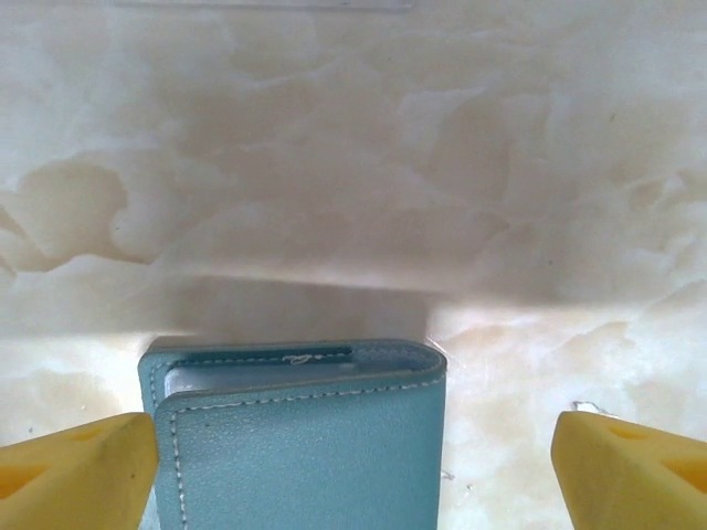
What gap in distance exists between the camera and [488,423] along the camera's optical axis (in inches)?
5.23

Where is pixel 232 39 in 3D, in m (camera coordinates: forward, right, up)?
(0.098, -0.028, 0.053)

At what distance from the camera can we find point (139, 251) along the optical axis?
11.1 centimetres

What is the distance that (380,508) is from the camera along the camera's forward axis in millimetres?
115

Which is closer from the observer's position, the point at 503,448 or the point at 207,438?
the point at 207,438

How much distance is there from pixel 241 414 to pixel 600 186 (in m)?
0.108

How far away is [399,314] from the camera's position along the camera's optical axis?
12.0 cm

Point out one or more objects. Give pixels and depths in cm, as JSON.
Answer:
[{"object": "holder", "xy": [299, 443], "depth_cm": 10.5}]

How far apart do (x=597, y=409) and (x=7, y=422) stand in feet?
0.573

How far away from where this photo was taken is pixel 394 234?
0.374 feet

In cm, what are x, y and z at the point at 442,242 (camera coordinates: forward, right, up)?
(11.5, 2.4, 0.7)

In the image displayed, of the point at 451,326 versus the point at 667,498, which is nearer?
the point at 667,498

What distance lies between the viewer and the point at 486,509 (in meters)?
0.142

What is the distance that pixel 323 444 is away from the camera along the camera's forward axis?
106mm

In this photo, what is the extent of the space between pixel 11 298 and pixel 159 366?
4.2 cm

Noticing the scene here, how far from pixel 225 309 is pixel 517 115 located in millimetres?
90

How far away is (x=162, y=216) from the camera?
0.109 meters
